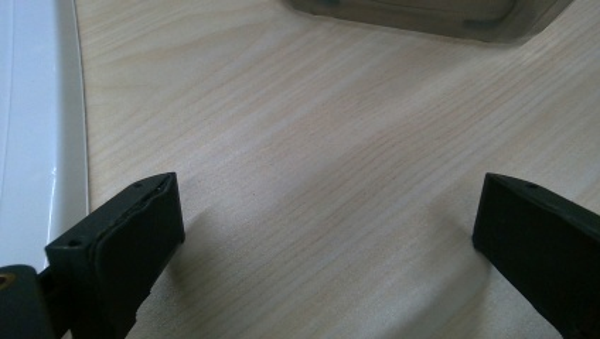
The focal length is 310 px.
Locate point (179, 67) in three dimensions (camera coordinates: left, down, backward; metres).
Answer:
(0.051, -0.044, -0.130)

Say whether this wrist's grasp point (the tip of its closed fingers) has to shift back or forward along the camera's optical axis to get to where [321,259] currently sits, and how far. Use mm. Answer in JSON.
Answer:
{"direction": "back", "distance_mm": 18}

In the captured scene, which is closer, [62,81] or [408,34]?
[62,81]

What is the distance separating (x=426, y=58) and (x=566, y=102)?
56mm

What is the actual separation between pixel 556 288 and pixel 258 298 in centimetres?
7.2

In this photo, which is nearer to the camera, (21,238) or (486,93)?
(21,238)

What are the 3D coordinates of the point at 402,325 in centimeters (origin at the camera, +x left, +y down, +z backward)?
(-2.9, 4.5, -8.6)

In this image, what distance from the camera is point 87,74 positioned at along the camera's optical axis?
0.13 metres

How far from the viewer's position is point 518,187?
7.2 cm

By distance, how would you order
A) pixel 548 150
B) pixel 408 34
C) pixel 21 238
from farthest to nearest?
pixel 408 34 > pixel 548 150 > pixel 21 238

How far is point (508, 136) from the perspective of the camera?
0.11m

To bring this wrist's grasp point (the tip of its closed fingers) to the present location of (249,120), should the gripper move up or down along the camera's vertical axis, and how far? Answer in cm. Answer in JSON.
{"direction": "up", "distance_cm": 2.5}

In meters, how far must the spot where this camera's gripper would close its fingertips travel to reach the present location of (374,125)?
0.03

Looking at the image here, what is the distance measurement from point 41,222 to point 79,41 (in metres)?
0.09

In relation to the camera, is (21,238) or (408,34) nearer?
(21,238)

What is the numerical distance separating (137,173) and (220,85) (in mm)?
47

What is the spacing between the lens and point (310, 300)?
0.293ft

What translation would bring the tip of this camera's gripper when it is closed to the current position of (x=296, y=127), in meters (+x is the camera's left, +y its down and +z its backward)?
(0.012, -0.022, -0.004)

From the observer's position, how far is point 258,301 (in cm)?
8.9

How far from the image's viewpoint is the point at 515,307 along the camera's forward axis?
0.09 metres

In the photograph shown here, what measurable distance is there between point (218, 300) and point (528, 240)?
8.2cm

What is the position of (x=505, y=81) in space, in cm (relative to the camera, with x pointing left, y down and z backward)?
(-8.5, -3.6, -12.5)

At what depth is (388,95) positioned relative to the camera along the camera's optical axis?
0.12m

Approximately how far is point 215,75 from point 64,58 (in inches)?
2.39

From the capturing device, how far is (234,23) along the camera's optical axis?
0.14 metres

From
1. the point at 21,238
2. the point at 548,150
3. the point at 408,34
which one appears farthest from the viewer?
the point at 408,34

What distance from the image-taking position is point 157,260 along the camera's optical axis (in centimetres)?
7.4
